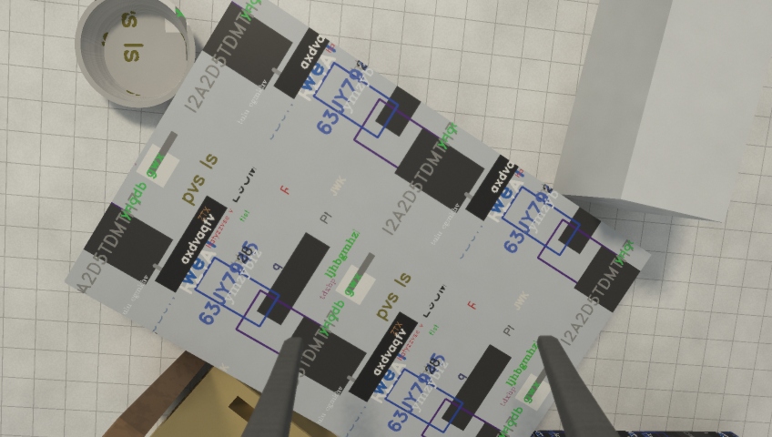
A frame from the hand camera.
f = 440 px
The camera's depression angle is 84 deg.
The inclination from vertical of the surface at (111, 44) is 90 deg.
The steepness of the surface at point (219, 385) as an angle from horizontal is 0 deg.
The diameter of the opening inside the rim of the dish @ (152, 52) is 5.0 cm.
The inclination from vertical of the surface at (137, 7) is 28 deg.
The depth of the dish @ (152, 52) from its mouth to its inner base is 1.0 cm.
